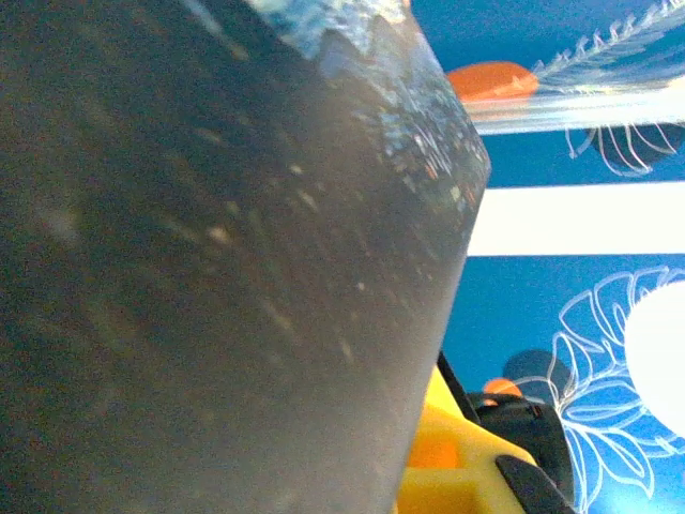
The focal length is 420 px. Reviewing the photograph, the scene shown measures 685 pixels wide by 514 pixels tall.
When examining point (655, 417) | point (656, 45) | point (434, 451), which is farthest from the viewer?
point (655, 417)

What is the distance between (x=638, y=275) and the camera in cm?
65.9

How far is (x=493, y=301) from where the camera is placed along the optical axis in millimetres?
684

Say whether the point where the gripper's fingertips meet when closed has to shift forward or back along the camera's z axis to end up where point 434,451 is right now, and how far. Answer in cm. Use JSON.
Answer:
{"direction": "back", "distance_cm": 2.4}

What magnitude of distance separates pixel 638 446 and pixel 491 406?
0.557 metres

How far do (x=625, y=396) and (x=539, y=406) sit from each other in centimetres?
52.6

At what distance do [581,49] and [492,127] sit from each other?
17.8 centimetres

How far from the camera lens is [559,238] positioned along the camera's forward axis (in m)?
0.683

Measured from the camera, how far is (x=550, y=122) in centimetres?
69.9

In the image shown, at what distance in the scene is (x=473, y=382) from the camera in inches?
26.49

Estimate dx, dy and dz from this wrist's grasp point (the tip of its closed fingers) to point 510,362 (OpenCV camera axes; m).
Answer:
(0.264, 0.137, 0.575)

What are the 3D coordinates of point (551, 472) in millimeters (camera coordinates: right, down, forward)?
(106, 112, 213)

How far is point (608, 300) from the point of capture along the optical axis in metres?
0.660

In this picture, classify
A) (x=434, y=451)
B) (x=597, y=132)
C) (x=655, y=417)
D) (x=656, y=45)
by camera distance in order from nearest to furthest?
(x=434, y=451), (x=656, y=45), (x=655, y=417), (x=597, y=132)

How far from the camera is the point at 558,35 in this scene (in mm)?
532

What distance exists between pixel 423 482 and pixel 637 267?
75.4 cm

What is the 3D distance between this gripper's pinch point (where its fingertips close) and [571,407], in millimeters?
686

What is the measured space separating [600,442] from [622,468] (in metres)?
0.045

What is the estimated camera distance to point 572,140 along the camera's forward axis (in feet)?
2.291

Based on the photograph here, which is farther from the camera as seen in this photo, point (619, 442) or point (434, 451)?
point (619, 442)

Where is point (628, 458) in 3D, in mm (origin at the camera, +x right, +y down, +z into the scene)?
(429, 307, 626)

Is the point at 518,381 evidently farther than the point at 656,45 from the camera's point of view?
Yes

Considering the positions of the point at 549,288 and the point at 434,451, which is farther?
the point at 549,288

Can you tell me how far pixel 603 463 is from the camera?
0.630 meters

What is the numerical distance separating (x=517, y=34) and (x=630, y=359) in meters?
0.508

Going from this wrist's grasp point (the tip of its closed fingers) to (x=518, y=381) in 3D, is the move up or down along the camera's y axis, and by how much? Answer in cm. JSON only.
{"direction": "down", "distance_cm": 16.7}

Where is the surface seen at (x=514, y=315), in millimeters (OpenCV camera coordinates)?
(276, 98, 677)
